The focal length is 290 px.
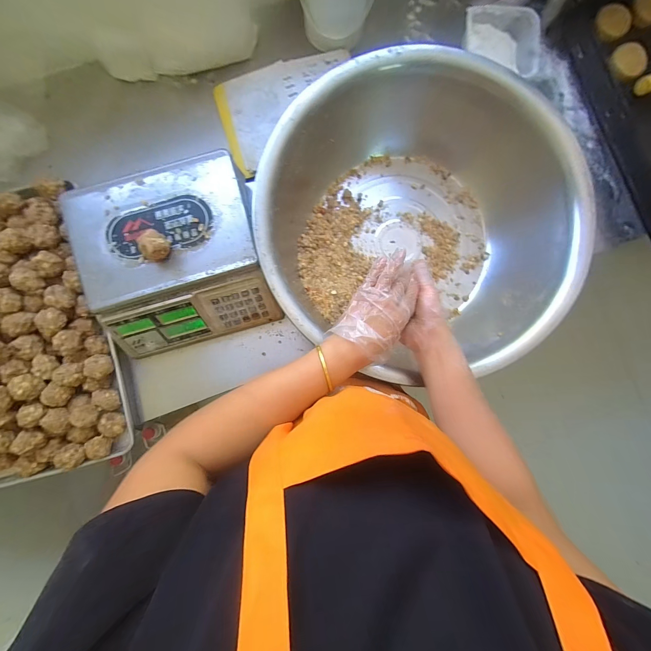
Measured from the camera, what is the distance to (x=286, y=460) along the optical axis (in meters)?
0.232

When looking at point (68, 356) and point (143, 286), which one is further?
point (68, 356)

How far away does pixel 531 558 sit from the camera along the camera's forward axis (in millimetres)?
198

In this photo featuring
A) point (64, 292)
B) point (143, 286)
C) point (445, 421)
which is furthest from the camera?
point (64, 292)

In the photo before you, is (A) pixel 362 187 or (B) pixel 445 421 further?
(A) pixel 362 187

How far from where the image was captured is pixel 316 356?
14.45 inches

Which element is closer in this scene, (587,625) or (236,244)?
(587,625)

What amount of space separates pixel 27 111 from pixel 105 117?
0.144 metres

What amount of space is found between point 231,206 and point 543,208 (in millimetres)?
571

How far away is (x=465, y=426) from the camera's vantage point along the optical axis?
0.386 meters

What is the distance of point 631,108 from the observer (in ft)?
2.020

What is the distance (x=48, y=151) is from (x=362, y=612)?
3.164 feet

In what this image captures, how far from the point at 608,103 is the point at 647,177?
181mm

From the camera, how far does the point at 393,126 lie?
60.0 centimetres

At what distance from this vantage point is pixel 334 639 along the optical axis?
14.8 cm

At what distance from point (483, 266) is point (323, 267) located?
36.1cm

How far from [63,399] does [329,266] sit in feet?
1.931

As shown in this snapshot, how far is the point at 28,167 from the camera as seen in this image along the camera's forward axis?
63.4cm

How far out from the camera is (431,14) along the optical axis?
0.680 m

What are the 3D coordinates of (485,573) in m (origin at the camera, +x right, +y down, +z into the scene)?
(0.095, 0.147, 0.172)

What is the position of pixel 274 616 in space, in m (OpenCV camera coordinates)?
(-0.026, 0.150, 0.150)

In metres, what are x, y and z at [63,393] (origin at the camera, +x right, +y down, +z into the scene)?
(-0.512, 0.133, 0.567)

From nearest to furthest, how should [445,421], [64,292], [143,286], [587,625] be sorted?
1. [587,625]
2. [445,421]
3. [143,286]
4. [64,292]
